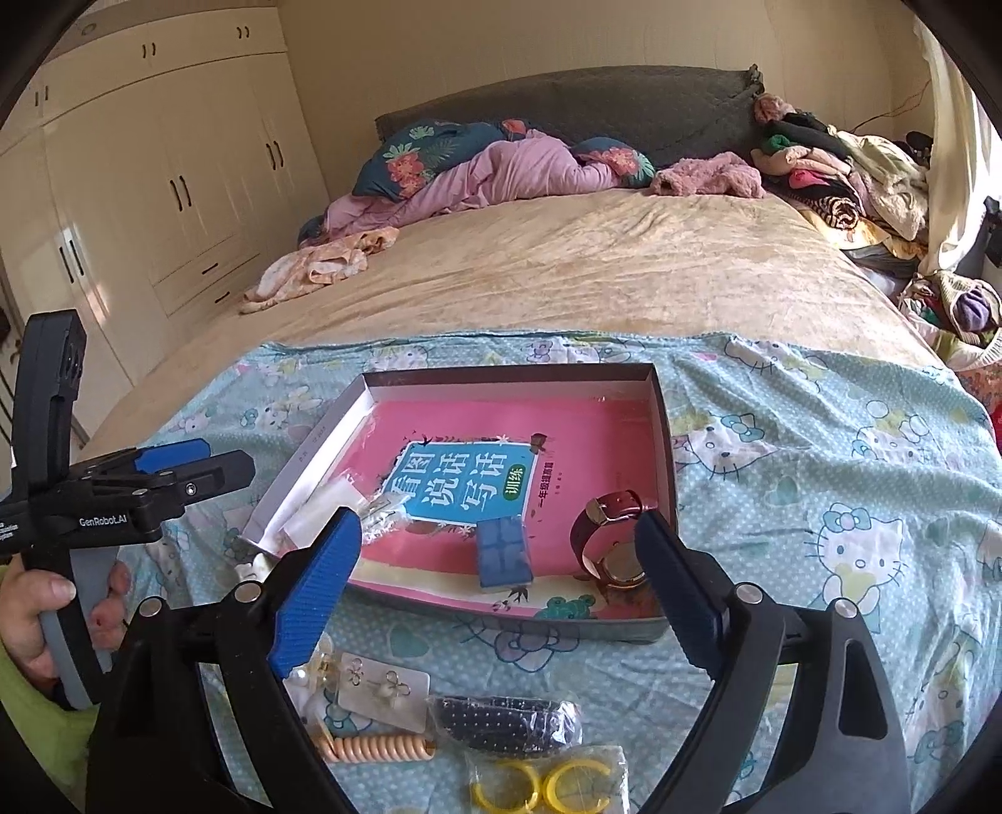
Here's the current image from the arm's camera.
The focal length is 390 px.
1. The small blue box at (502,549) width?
approx. 3 cm
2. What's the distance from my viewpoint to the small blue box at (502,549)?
approx. 22 cm
